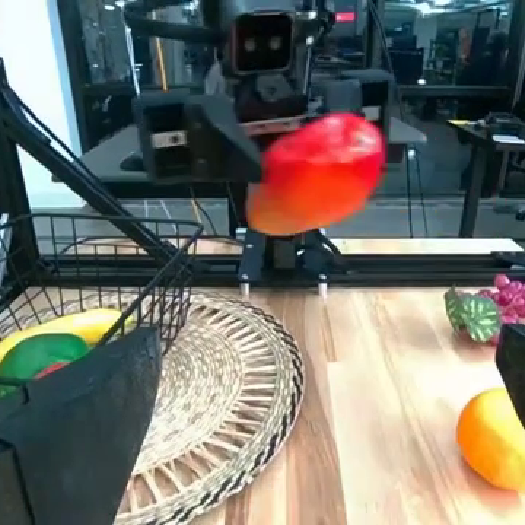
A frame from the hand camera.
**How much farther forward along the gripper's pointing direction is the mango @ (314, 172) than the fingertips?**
I'd say 16.9 centimetres.

